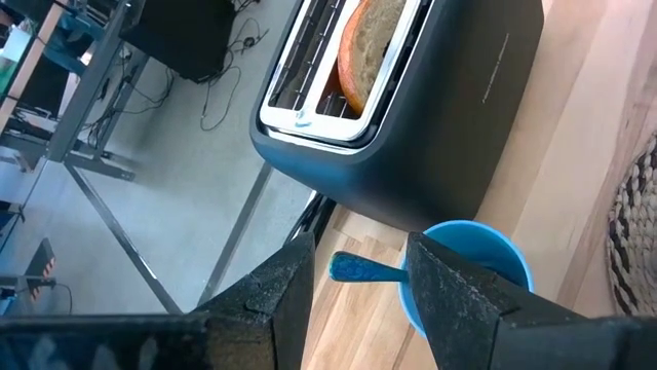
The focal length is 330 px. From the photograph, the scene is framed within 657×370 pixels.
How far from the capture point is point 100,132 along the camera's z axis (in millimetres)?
2538

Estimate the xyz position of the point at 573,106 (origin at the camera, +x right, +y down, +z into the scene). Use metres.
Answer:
(0.210, -0.071, 0.286)

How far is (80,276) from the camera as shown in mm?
2616

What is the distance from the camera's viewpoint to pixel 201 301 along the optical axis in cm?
176.1

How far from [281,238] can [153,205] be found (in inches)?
49.97

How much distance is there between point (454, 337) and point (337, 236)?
310 millimetres

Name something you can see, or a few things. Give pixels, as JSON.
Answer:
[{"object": "small blue cup", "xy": [467, 256]}]

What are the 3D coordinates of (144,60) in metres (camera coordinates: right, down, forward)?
(-1.433, -0.978, 2.517)

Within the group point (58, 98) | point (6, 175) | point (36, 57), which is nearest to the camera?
point (36, 57)

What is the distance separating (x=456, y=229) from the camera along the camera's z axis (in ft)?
0.712

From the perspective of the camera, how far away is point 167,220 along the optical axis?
2.169 m

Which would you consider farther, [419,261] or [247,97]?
[247,97]

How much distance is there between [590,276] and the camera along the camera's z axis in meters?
0.246

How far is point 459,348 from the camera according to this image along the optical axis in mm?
72

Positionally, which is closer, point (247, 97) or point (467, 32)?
point (467, 32)

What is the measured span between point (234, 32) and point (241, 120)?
0.825 meters

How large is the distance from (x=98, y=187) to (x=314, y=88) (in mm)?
3413

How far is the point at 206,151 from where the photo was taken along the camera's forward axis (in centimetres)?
214.1
